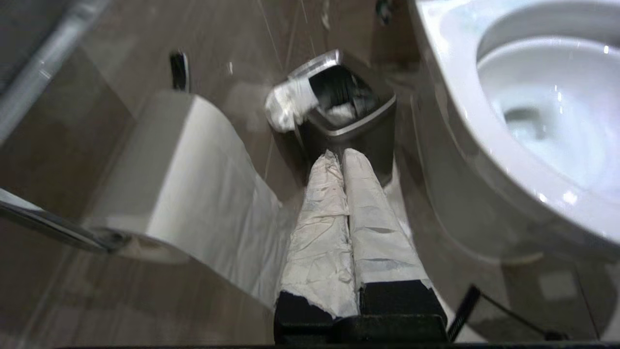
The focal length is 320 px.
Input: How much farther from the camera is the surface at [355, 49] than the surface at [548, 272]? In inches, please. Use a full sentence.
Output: In this image, the surface at [355, 49] is behind the surface at [548, 272] by roughly 16.1 in.
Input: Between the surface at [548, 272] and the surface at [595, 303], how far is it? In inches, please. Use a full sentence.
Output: The straight-line distance between the surface at [595, 303] and the surface at [548, 272] is 3.5 in.
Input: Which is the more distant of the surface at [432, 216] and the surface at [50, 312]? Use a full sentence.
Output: Ranking the surface at [432, 216] and the surface at [50, 312] by depth, the farther comes out as the surface at [432, 216].
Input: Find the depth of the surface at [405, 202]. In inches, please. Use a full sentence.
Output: The picture puts the surface at [405, 202] at a depth of 32.7 in.
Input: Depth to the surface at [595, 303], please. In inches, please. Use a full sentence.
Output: Measured from the camera, the surface at [595, 303] is 24.4 in away.
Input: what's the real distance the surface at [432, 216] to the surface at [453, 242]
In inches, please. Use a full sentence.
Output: The surface at [432, 216] and the surface at [453, 242] sit about 3.1 in from each other.
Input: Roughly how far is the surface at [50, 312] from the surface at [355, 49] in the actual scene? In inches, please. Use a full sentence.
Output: The straight-line distance between the surface at [50, 312] and the surface at [355, 49] is 42.4 in.
